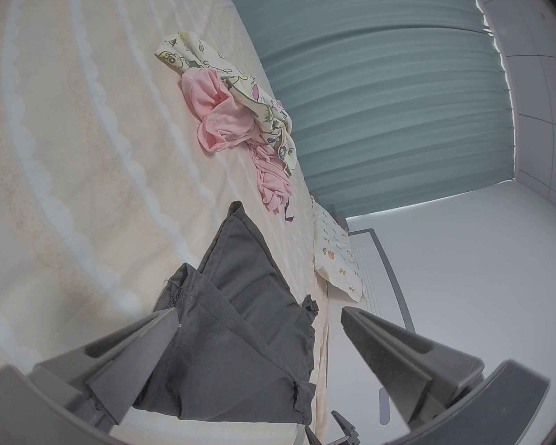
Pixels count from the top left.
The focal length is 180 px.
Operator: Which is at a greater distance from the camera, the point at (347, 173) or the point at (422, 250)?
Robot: point at (347, 173)
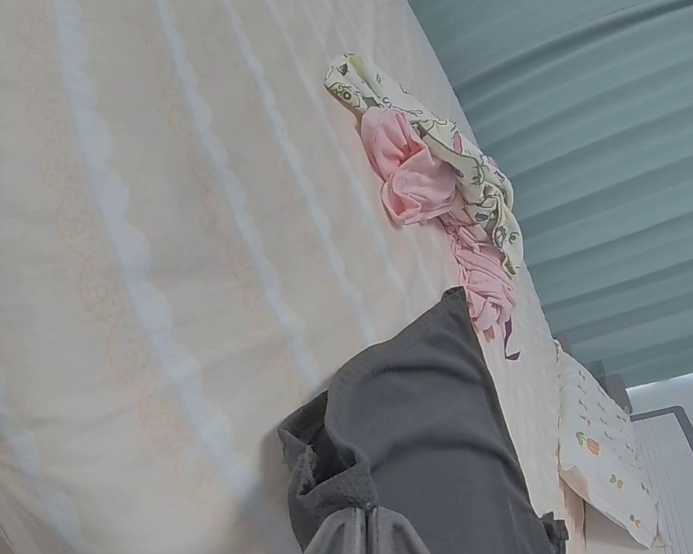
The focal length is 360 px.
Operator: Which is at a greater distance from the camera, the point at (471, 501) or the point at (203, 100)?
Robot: point at (471, 501)
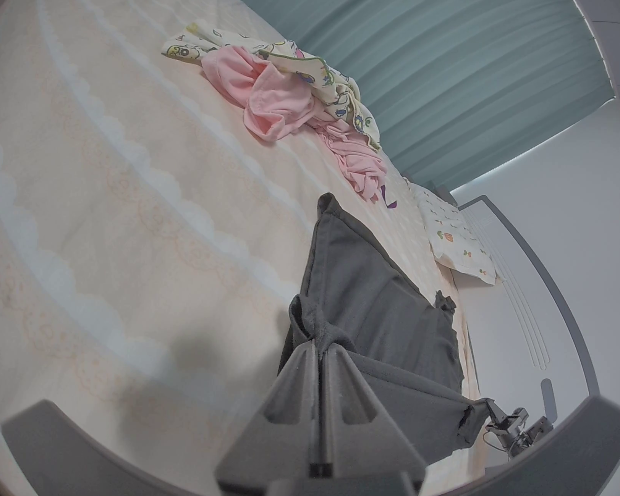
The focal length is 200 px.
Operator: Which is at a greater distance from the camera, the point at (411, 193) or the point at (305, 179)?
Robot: point at (411, 193)
